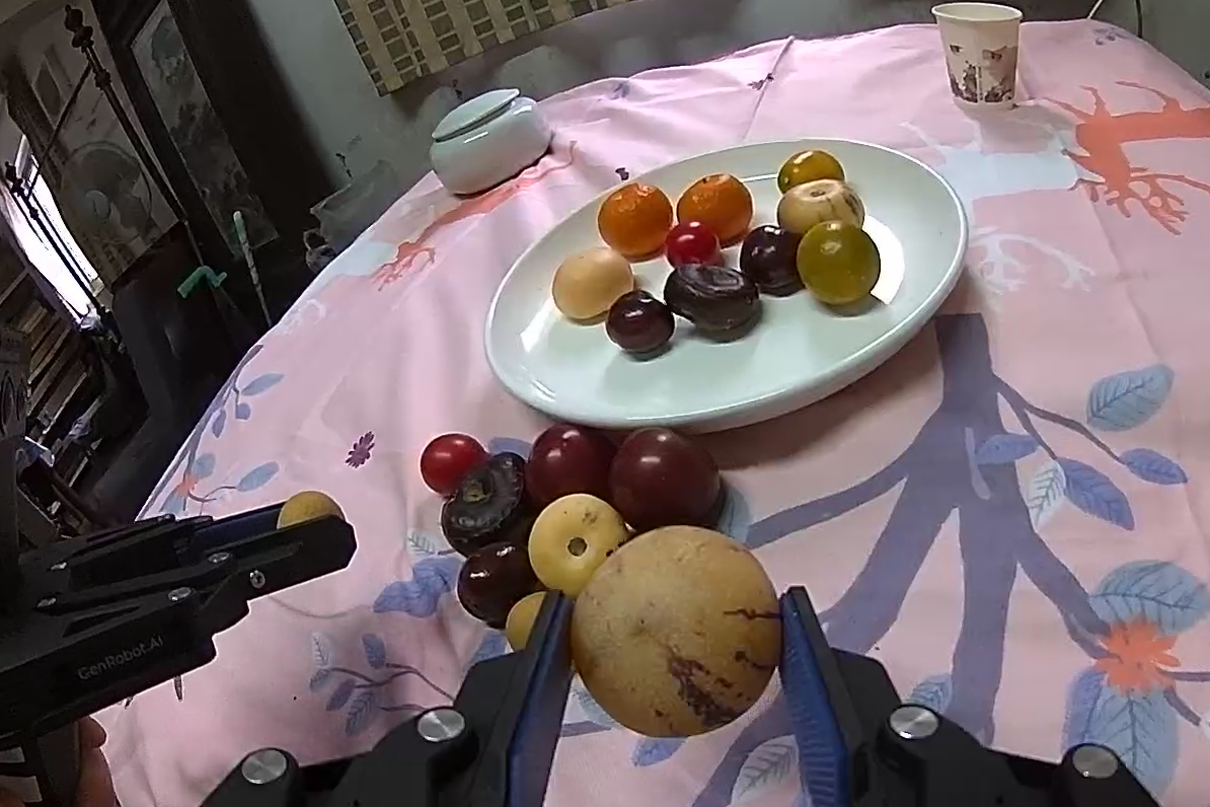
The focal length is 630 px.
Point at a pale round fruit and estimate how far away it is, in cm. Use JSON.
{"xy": [674, 630], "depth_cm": 10.1}
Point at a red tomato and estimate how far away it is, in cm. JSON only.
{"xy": [454, 456], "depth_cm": 27.7}
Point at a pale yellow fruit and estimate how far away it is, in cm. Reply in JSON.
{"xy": [826, 200], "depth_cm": 29.5}
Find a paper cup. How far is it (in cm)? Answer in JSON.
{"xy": [978, 35], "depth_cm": 35.0}
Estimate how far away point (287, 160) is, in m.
1.379
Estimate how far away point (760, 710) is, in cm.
17.9
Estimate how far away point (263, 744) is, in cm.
21.9
